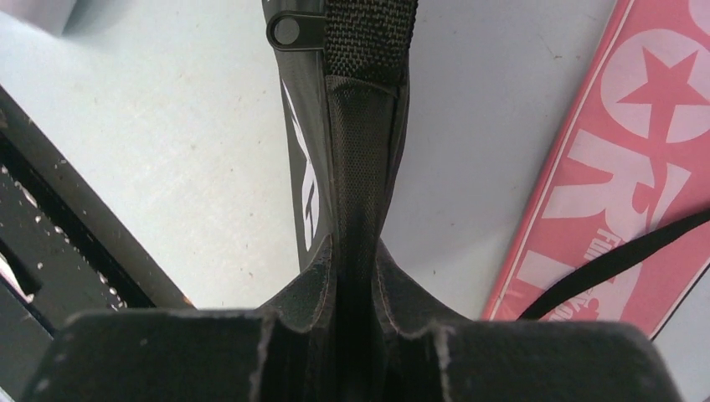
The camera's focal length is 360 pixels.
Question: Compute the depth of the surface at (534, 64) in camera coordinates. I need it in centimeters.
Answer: Looks like 32.6 cm.

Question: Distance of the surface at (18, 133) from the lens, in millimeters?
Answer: Depth: 294 mm.

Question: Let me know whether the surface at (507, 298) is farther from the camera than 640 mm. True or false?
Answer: False

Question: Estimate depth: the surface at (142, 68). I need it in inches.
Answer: 11.7 in, roughly.

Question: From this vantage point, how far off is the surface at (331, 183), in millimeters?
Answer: 103 mm, roughly.

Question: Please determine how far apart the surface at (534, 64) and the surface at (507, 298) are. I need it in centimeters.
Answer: Around 21.2 cm, point to point.

